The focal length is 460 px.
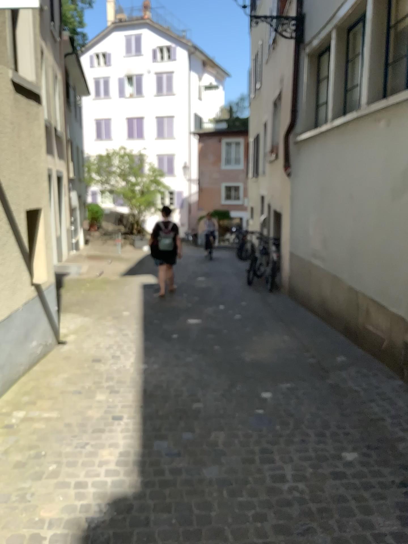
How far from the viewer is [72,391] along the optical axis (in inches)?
148

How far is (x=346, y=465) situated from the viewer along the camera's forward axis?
2.70 metres

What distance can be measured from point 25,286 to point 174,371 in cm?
155

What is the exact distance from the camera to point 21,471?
2.58 m

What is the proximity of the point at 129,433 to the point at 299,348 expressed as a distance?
244 cm

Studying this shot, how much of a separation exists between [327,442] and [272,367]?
1437 millimetres

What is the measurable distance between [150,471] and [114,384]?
4.61 ft

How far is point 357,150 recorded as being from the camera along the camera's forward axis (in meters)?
4.69

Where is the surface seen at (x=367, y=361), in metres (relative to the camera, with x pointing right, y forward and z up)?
(1.55, 4.37, -0.86)

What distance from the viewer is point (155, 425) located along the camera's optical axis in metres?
3.16

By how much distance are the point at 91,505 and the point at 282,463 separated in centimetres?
110

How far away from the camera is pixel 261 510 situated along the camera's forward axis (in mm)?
2287

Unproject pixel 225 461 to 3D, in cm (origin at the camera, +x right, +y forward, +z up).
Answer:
(12, 271, -113)

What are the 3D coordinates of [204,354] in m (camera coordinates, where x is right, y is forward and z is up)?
(-0.01, 4.77, -0.88)

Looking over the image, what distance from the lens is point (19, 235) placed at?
400 centimetres

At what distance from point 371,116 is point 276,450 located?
3242 mm

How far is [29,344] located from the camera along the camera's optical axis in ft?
13.9

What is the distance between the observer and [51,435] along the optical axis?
2998 mm

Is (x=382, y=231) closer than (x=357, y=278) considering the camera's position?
Yes
